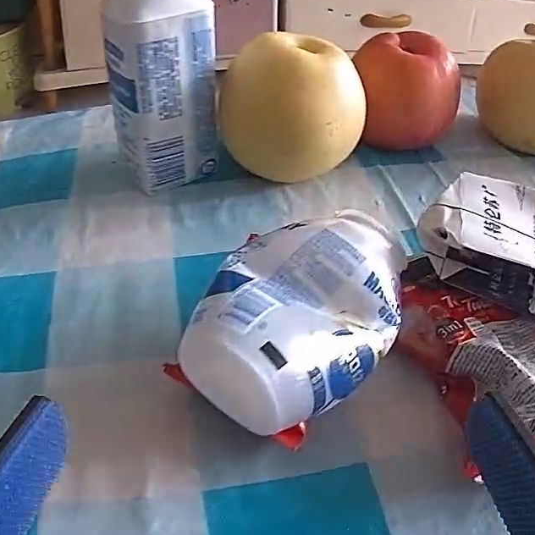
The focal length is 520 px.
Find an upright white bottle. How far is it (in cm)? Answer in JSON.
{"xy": [157, 52], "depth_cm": 22.1}
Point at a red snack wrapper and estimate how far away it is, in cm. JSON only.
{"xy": [512, 375], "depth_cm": 15.7}
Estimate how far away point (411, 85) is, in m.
0.276
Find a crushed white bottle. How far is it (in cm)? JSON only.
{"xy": [292, 322], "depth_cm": 15.0}
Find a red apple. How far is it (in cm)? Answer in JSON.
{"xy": [407, 85], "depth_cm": 27.7}
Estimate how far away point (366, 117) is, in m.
0.292
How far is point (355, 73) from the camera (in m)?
0.258
